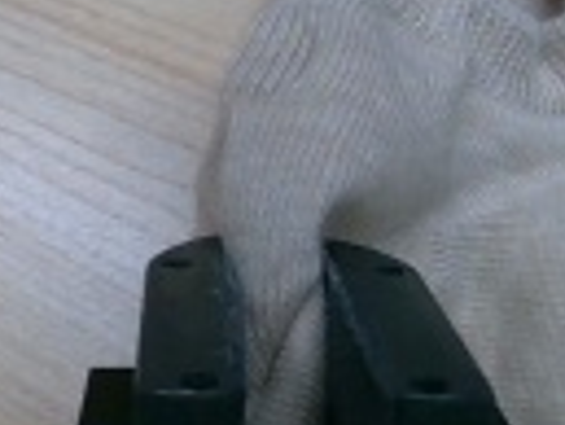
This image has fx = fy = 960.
In this image, the depth of the point at x=24, y=41 is roughly 16 centimetres.
In this photo, of the point at x=81, y=41 and the point at x=63, y=295, the more distant one is the point at x=81, y=41.
From the lens, the point at x=50, y=120 is about 15 centimetres away.
In camera coordinates, the point at x=124, y=208 has a depth of 15 centimetres.
The point at x=54, y=89 sits 15 centimetres from the camera.
